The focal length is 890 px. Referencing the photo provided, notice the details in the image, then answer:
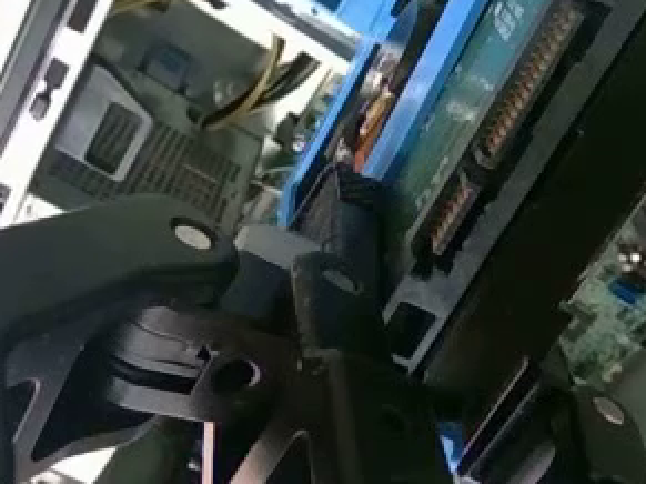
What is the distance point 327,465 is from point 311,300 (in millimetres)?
31

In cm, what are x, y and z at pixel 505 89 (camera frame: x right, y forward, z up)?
(2.5, 11.9, 2.0)

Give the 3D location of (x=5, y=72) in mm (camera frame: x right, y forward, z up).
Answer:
(-104, 298, 55)

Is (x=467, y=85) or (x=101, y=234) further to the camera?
(x=467, y=85)

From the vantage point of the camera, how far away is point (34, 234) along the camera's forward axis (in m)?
0.097

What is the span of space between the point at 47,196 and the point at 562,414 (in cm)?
26.2

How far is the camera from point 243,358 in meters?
0.108

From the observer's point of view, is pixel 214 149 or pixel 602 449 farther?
pixel 214 149

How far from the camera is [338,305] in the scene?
111mm

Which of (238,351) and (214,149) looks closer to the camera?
(238,351)

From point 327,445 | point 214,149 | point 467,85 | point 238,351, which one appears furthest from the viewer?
point 214,149

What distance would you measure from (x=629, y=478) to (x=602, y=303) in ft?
1.343

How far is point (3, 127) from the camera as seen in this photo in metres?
0.308

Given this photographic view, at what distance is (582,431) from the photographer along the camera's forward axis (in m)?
0.114

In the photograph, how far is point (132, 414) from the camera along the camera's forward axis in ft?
0.351

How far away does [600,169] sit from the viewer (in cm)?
11.3

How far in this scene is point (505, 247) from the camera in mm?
119

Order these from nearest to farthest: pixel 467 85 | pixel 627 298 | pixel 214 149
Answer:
pixel 467 85, pixel 214 149, pixel 627 298

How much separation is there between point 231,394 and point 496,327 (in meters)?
0.040

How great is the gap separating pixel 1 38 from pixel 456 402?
0.223m

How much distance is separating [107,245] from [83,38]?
21.3 centimetres

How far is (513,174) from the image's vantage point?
117mm

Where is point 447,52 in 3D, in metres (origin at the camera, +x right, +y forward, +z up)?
(0.022, 0.153, 0.032)
